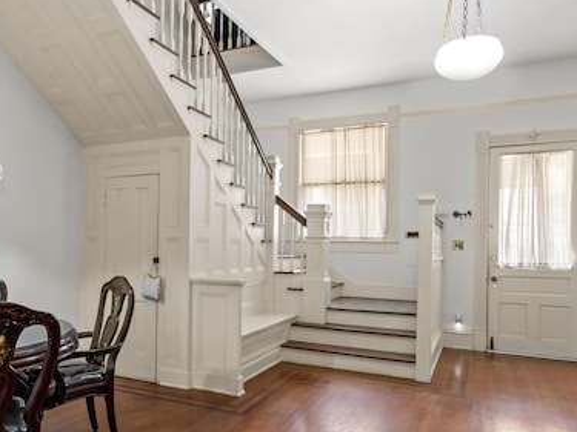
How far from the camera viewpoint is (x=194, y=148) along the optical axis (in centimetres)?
412

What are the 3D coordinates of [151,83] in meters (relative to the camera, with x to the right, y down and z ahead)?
(-1.11, -1.06, 3.67)

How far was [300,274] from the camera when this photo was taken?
5458mm

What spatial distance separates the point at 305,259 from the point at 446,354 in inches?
79.4

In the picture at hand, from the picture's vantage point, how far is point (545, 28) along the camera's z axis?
16.7 ft

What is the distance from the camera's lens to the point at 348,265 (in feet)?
21.4

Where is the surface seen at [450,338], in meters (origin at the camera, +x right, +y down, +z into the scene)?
(2.00, 1.57, 6.01)

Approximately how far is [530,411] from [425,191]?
3.12 m

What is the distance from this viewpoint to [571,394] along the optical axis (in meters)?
4.29

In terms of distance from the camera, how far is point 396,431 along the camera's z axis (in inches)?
127

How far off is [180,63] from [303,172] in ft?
10.0

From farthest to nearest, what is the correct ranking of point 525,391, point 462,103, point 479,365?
point 462,103 → point 479,365 → point 525,391

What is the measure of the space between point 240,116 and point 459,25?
236cm

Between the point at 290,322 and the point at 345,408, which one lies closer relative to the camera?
the point at 345,408

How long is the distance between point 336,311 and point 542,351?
2.49 meters

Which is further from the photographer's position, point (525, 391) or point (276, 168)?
point (276, 168)

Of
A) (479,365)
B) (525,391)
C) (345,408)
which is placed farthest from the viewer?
(479,365)

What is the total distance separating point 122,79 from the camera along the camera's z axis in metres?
3.70

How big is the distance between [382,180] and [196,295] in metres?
3.46

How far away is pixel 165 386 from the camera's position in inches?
156

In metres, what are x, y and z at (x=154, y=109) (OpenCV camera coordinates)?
(-1.15, -0.90, 3.89)

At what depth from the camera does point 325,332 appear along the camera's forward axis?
508 centimetres

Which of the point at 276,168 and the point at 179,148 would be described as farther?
the point at 276,168
